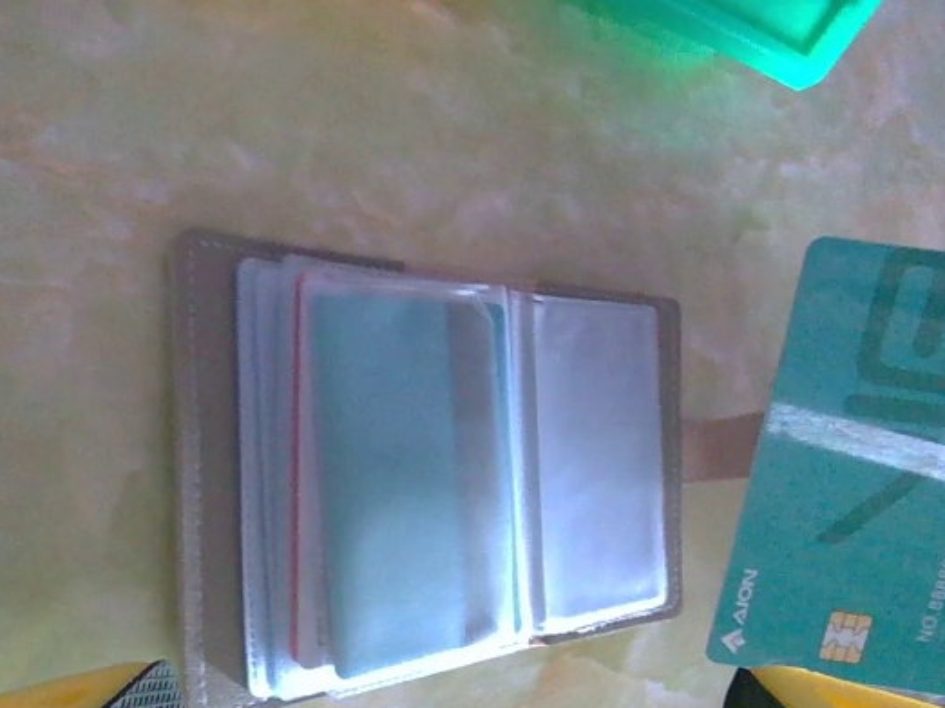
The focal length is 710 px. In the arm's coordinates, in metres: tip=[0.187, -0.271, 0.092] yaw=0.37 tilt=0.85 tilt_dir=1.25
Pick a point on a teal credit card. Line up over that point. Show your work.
Teal credit card: at (882, 535)
Going straight down, the gripper lands at: (261, 599)
Offset right in the image ~ 0.095 m
Offset up in the image ~ 0.016 m
Image right, in the arm's axes = (cos(yaw), sin(yaw)) = (cos(0.37), sin(0.37)) = (0.932, 0.362)
Image up, in the arm's axes = (-sin(yaw), cos(yaw)) = (-0.362, 0.932)
Move = offset right * image right + offset up * image up = 0.095 * (0.932, 0.362) + 0.016 * (-0.362, 0.932) = (0.083, 0.049) m
Goal = tip + move = (0.187, -0.271) + (0.083, 0.049) = (0.270, -0.222) m
Distance to move = sqrt(0.083**2 + 0.049**2) = 0.096 m
Lined up before moving (within 0.02 m)? 0.096 >= 0.02, so no
